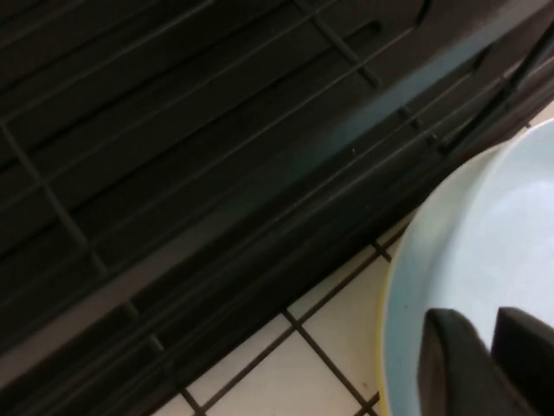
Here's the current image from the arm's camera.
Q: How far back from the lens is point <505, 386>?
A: 8.2 cm
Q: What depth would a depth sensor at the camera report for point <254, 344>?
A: 25.5 cm
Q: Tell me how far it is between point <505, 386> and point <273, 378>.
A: 17.8 cm
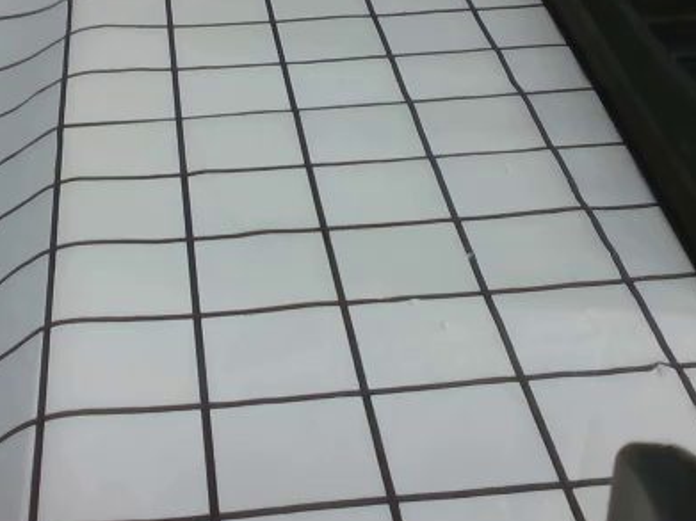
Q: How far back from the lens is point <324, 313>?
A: 38.5 cm
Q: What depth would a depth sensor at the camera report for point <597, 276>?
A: 40.5 cm
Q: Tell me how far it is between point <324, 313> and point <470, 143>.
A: 12.7 cm
